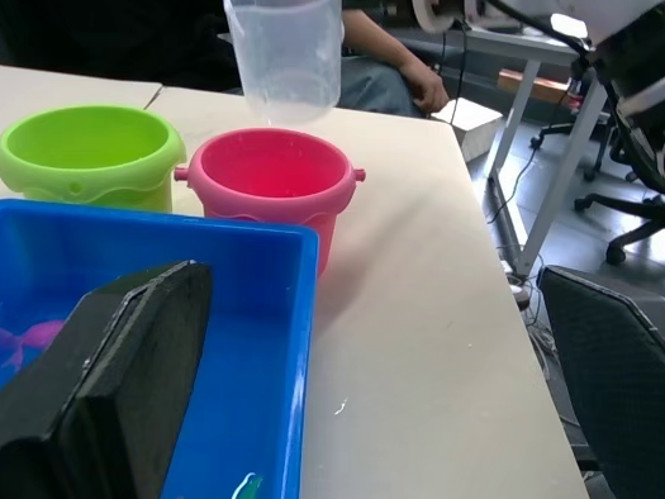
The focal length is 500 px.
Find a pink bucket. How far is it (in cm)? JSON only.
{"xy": [283, 176], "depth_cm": 40.2}
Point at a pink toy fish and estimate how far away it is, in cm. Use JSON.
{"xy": [32, 334], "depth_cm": 29.0}
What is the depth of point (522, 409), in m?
0.314
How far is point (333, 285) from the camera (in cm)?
39.3
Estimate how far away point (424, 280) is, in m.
0.414
